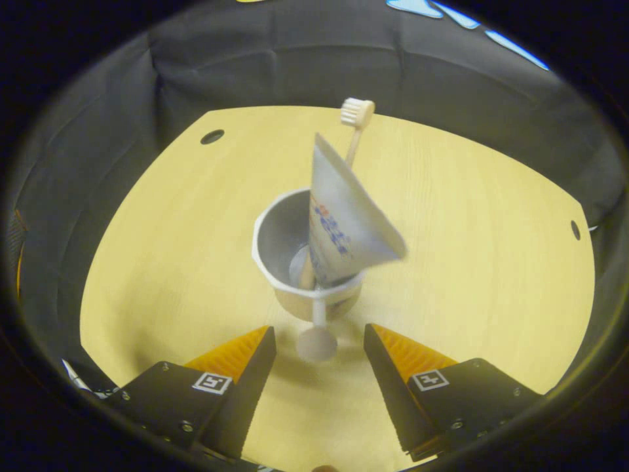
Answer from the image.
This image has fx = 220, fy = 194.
(1) How far does the wooden desktop at <477, 262> lie from the point of view of this shot? (Use "null" if it's out of view.)
Solution: 20.8 cm from the camera.
